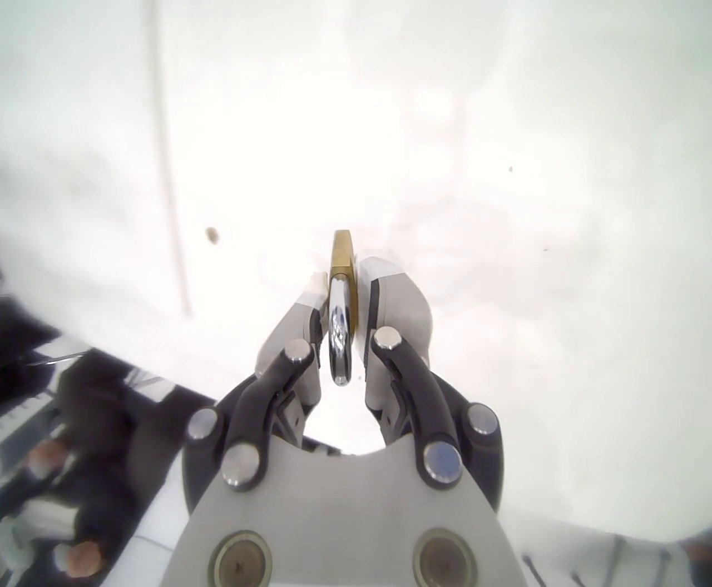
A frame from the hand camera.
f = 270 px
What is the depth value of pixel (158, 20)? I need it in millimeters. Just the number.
138
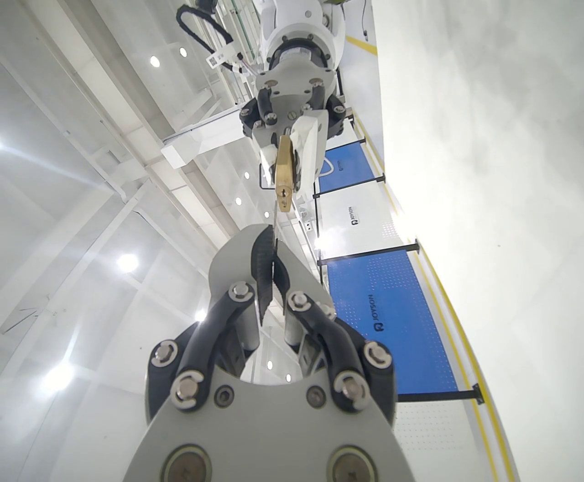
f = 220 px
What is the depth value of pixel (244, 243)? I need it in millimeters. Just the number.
111
